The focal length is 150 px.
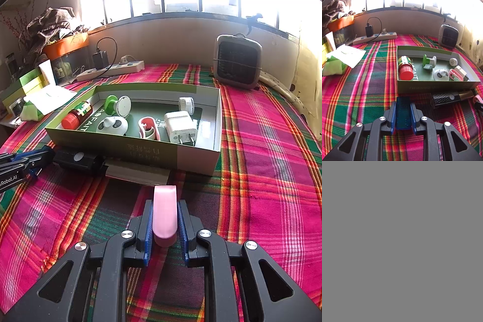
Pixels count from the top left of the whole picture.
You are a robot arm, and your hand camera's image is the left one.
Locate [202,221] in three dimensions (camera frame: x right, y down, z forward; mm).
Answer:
(35, 52, 118)

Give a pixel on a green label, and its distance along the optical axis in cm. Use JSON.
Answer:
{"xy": [77, 115], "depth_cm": 21.0}

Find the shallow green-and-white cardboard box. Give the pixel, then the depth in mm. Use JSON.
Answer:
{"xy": [197, 153], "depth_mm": 132}

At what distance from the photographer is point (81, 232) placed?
11.7 cm

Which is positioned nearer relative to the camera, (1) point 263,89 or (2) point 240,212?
(2) point 240,212

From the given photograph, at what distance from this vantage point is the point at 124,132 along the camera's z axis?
0.610 feet

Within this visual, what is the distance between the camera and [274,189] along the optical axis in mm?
129

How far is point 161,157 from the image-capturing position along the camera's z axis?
14.8 cm

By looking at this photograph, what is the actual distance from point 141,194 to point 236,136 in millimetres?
146

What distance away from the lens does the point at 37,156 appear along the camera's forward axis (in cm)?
15.4

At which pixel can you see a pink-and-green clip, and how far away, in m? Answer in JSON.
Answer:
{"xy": [149, 129], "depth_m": 0.193}

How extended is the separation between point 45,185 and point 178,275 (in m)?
0.185

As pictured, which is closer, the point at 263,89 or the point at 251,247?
the point at 251,247

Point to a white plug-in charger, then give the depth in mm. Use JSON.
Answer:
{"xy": [180, 126], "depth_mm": 170}

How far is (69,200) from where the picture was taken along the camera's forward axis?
0.140 metres

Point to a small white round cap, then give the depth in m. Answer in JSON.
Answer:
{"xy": [186, 104], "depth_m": 0.199}

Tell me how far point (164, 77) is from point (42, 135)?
33.1 centimetres

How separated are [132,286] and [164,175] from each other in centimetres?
10.3

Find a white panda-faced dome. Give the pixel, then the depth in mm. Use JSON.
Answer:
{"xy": [113, 125], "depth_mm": 183}

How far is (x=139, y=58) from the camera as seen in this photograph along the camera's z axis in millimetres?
533

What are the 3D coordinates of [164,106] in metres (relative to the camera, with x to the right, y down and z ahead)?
(0.005, -0.090, 0.243)

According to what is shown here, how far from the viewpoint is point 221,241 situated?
69 millimetres

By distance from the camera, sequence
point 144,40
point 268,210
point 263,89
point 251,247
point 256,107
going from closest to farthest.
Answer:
point 251,247
point 268,210
point 256,107
point 263,89
point 144,40
